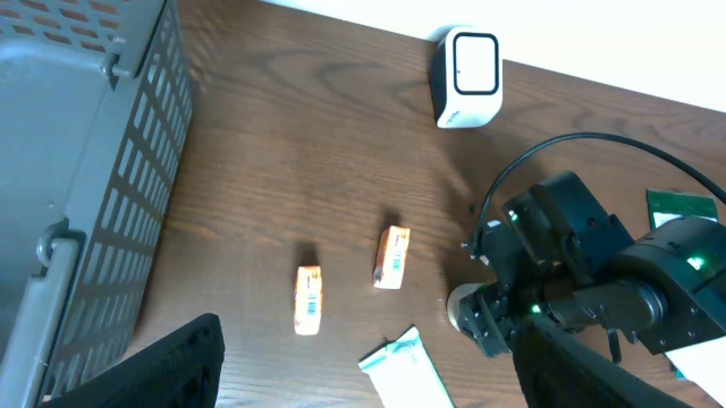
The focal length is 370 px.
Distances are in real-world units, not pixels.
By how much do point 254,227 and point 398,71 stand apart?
1.044ft

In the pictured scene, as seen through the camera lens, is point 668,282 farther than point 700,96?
No

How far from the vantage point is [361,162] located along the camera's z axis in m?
0.520

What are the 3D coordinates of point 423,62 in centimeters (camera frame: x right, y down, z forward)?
(9.2, -22.4, 58.3)

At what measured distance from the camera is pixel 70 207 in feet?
0.741

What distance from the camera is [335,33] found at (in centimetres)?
55.5

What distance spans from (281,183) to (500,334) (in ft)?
1.037

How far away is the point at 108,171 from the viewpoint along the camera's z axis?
0.779 ft

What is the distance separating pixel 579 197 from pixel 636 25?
410 millimetres

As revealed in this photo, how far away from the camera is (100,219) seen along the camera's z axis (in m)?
0.235

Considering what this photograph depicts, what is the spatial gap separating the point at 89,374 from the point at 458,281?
0.418 meters

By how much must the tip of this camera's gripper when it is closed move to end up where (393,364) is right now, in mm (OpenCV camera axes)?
(35, 166, 362)

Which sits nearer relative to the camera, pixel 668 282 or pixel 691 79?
pixel 668 282

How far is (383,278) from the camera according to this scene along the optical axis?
1.448 ft

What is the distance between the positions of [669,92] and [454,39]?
1.562 ft

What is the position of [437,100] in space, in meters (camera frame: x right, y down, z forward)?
(0.107, -0.155, 0.549)

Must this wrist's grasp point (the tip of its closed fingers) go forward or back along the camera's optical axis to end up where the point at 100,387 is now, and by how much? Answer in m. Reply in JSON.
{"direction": "back", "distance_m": 0.036}

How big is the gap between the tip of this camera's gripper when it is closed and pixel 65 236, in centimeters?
21.9

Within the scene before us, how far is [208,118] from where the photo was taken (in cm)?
48.1

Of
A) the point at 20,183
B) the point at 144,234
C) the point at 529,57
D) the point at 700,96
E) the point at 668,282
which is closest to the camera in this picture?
the point at 668,282

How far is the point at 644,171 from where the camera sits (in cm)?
64.5

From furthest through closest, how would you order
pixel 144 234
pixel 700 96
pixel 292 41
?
pixel 700 96 → pixel 292 41 → pixel 144 234

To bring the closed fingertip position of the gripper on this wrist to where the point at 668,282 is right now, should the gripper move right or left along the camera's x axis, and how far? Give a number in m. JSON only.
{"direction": "right", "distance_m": 0.182}

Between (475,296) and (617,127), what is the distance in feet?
1.584

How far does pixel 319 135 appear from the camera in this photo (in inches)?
20.25

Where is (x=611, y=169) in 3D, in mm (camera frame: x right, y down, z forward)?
(424, -60, 629)

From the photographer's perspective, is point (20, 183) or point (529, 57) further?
point (529, 57)
